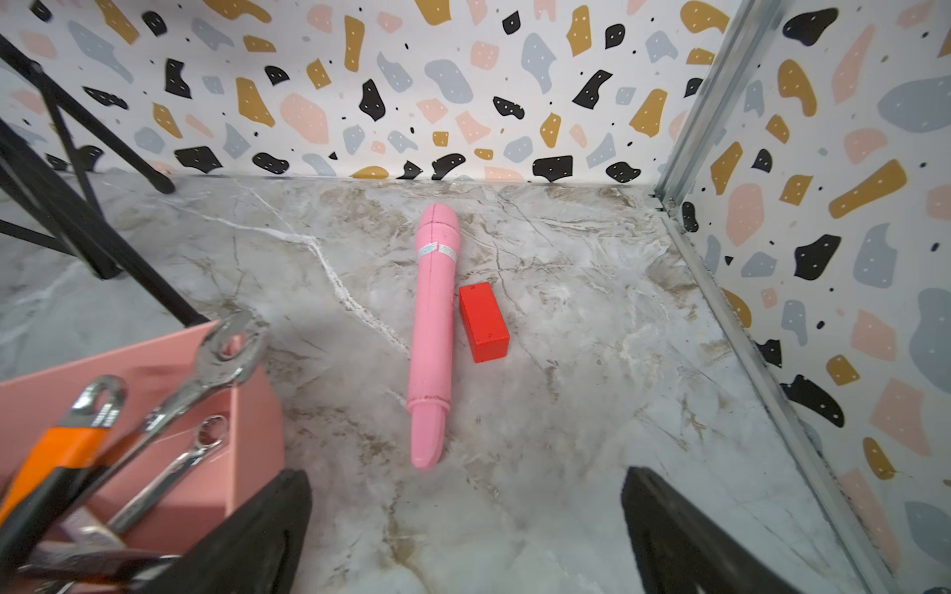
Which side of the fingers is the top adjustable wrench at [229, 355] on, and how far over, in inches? 5.1 left
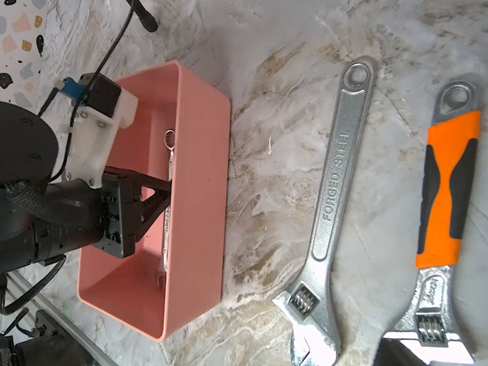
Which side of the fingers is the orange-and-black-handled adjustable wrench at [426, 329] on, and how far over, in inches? 5.2 right
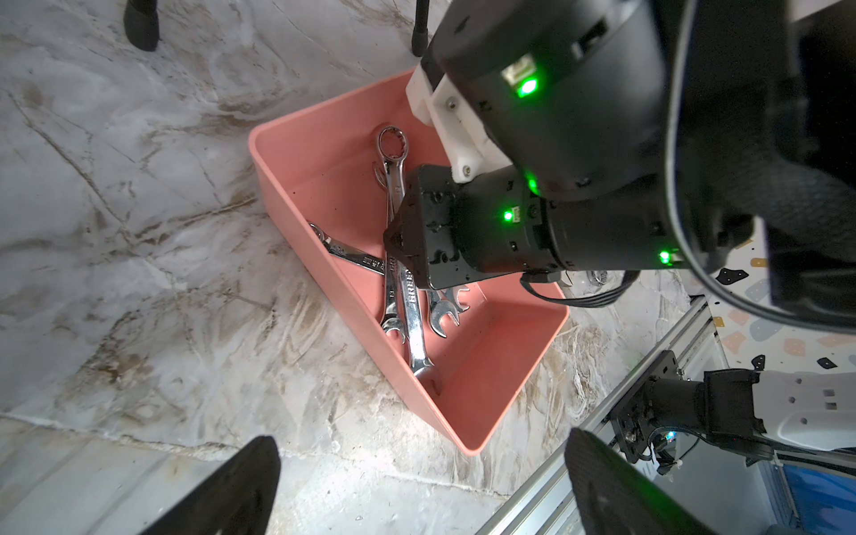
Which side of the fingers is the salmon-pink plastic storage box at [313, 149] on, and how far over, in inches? 3.1 left
